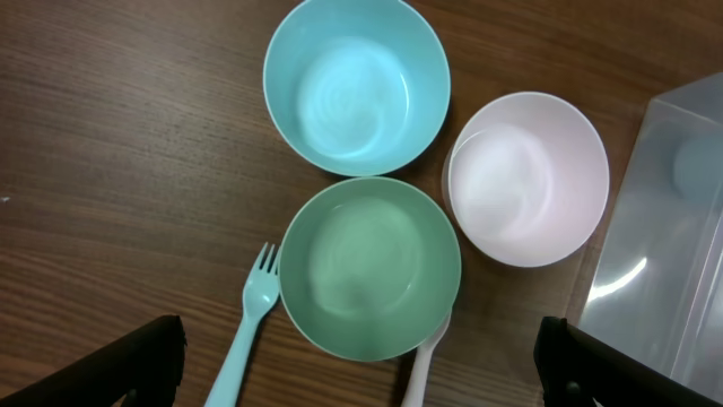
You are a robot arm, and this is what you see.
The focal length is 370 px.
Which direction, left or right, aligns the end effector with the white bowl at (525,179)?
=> Right.
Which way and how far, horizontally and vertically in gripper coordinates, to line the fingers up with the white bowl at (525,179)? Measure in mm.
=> Right: 132mm, down: 39mm.
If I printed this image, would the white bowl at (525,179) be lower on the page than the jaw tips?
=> No.
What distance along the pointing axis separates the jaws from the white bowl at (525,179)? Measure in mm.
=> Around 203mm.
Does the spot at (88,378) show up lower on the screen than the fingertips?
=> Yes.
